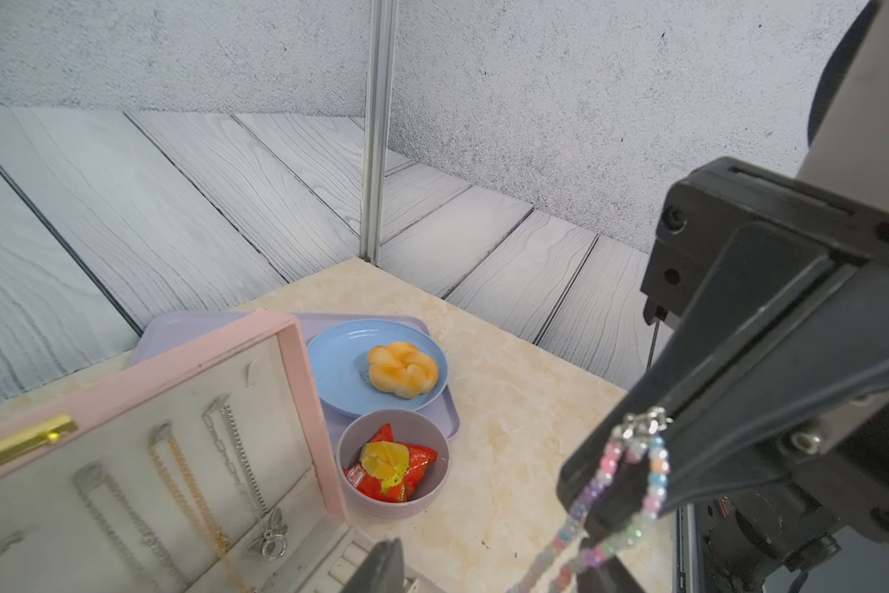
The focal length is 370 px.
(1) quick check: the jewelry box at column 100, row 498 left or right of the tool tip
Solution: Left
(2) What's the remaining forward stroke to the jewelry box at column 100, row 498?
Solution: 0.04 m
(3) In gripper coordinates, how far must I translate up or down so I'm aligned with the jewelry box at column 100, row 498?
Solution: 0.03 m down
